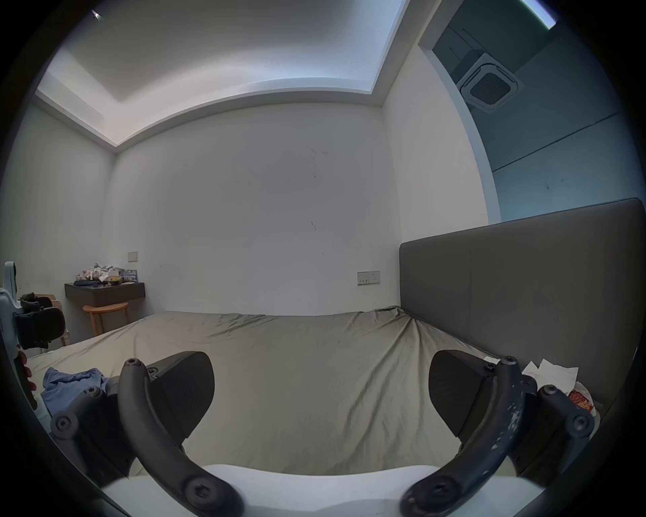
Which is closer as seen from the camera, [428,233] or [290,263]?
[428,233]

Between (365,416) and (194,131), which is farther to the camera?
(194,131)

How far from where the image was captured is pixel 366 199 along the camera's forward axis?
55.56 inches

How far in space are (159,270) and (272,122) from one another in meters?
1.64

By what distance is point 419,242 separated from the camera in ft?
3.54

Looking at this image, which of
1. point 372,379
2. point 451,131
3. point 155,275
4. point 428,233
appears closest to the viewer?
point 372,379

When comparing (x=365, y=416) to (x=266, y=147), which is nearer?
(x=365, y=416)

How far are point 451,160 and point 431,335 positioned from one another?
0.90m

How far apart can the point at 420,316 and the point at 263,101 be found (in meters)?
2.18

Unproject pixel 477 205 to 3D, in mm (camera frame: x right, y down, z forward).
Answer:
(675, -235, 636)

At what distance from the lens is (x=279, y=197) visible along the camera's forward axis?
1366 millimetres

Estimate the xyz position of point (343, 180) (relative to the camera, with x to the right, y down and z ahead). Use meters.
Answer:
(0.155, -0.614, 1.402)

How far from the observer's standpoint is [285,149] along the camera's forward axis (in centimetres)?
137.7

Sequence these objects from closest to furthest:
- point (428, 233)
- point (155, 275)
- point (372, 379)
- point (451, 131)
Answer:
point (372, 379) < point (451, 131) < point (428, 233) < point (155, 275)

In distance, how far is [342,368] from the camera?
0.63 m

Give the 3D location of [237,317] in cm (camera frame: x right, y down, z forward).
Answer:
(-61.7, 42.1, 124.1)

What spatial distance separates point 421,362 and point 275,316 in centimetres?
101.6

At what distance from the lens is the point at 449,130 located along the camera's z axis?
0.70 metres

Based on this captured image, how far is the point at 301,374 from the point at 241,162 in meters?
1.54

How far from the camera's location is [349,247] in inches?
54.91

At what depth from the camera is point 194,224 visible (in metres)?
1.31

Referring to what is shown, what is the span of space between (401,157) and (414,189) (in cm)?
32.8

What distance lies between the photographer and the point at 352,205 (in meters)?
1.40
